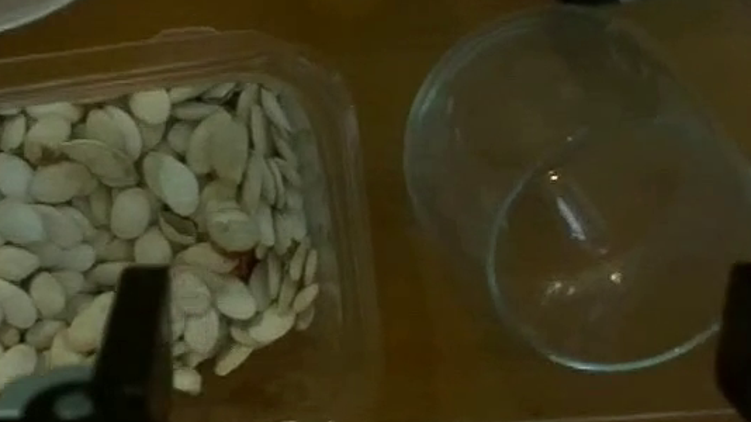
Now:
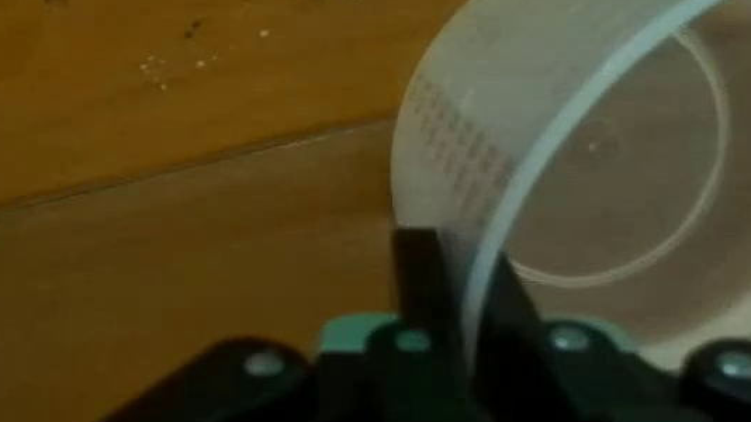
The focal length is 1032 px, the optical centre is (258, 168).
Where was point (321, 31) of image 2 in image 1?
out of view
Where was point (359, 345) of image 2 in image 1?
on the gripper
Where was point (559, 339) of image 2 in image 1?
on the gripper
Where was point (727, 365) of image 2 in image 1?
on the gripper
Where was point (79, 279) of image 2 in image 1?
out of view
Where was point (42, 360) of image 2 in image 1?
out of view
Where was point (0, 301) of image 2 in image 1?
out of view
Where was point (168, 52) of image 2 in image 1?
out of view
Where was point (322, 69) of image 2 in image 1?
out of view
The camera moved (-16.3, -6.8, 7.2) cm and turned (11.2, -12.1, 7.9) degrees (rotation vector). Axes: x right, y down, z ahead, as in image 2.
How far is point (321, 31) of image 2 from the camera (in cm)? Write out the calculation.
Match in image 1: out of view, so can't triangulate
Estimated depth ≈ 27.6 cm
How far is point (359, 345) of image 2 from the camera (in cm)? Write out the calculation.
Match in image 1: it moves with the camera, so can't triangulate
Estimated depth ≈ 13.8 cm
